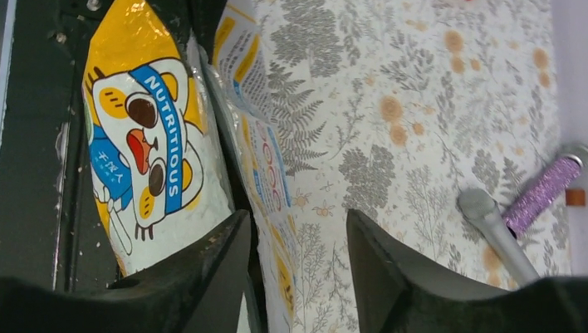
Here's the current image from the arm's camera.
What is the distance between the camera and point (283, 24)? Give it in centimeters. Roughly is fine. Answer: about 50 cm
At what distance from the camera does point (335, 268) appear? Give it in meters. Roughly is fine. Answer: about 0.48 m
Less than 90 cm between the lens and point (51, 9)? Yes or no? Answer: yes
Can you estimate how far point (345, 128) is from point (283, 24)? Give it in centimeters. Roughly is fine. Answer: about 17 cm
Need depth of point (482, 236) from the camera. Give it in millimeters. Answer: about 559 mm
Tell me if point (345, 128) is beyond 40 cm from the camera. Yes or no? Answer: yes
